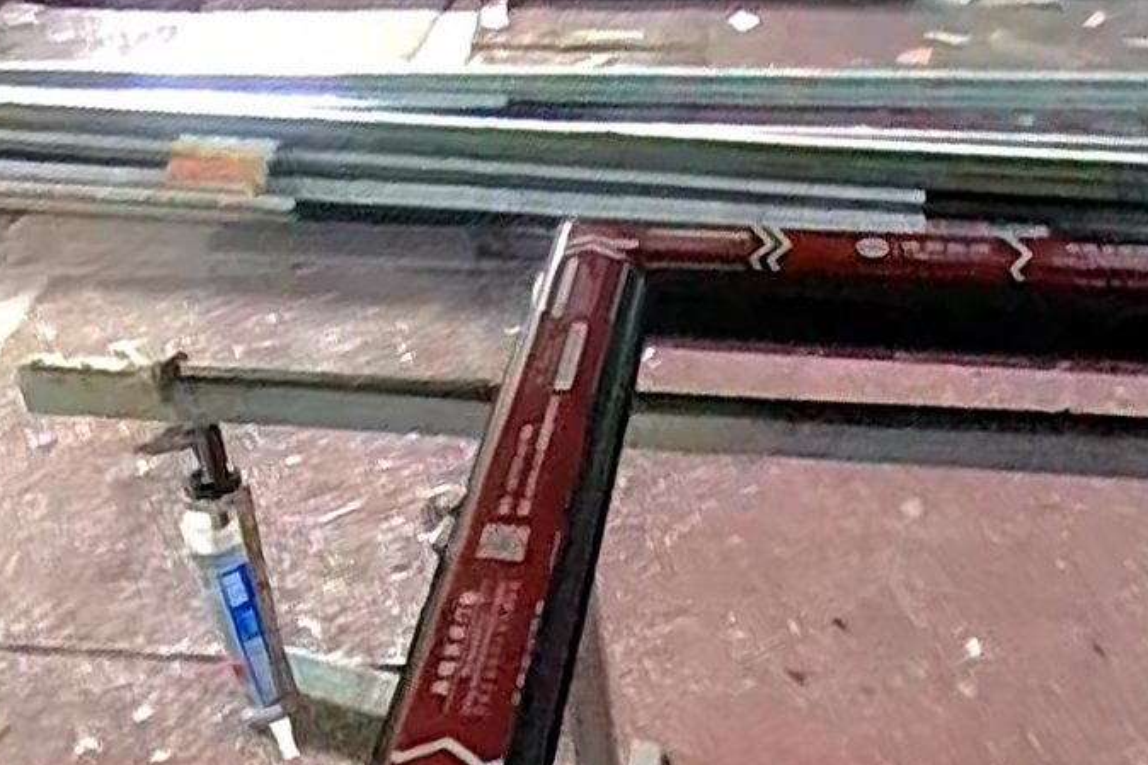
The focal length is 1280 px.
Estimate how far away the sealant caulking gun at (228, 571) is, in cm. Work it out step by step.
Edges: (161, 430), (298, 757)
True size ≈ 31.1 cm
Apparent size = √((298 - 161)² + (757 - 430)²) = 355 px
Depth = focal length · true size / apparent size = 1280 · 31.1 / 355 = 112.1 cm
